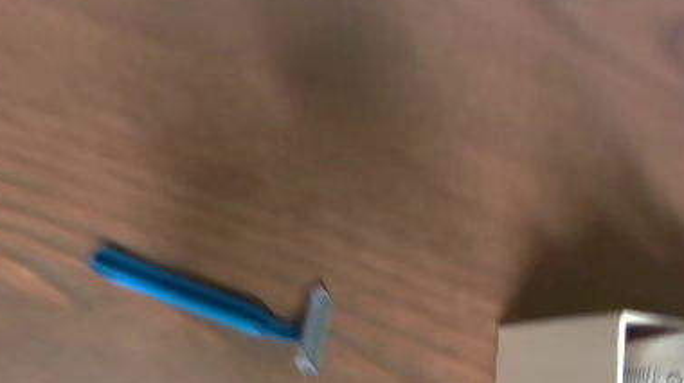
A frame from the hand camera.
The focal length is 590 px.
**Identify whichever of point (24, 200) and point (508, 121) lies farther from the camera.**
Point (508, 121).

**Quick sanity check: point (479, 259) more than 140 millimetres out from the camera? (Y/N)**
Y.

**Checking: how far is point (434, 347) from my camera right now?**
298 millimetres.

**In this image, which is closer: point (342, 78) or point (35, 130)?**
Point (35, 130).

